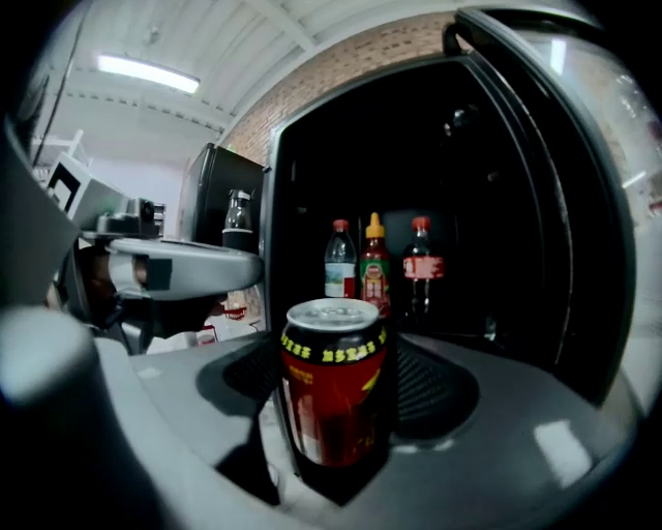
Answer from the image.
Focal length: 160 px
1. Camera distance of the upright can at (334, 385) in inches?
2.5
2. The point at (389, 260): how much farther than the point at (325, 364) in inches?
7.1
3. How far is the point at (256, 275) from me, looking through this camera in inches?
4.1
